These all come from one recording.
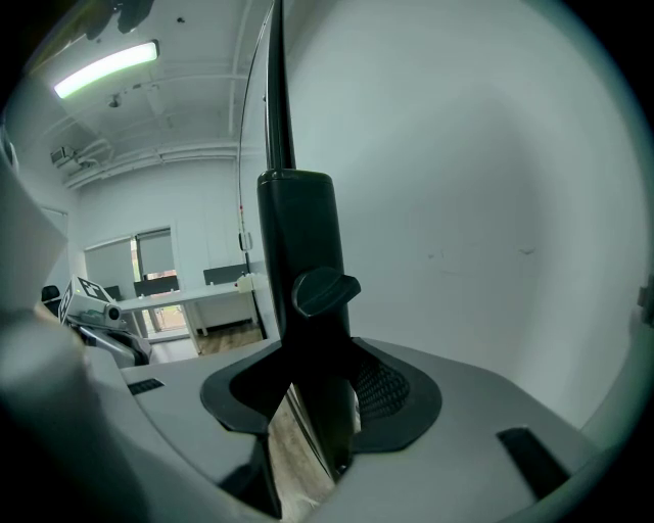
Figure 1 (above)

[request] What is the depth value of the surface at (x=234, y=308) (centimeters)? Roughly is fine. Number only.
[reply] 214
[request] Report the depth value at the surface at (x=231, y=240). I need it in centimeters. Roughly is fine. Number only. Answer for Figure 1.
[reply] 209
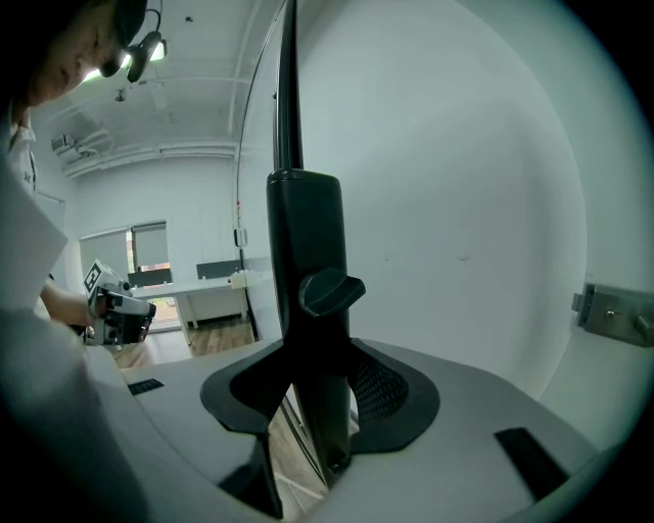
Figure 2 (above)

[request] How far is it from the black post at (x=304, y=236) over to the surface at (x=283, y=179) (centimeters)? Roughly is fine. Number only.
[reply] 3
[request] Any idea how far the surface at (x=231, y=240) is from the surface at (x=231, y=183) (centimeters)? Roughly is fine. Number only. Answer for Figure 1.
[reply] 90
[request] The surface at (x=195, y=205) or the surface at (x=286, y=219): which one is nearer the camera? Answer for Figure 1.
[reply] surface at (x=286, y=219)
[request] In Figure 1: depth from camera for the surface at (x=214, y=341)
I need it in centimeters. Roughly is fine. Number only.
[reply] 177
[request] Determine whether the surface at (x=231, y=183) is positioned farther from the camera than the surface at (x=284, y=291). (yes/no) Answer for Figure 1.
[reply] yes
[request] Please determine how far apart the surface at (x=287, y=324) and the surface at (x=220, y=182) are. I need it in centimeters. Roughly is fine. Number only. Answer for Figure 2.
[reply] 286
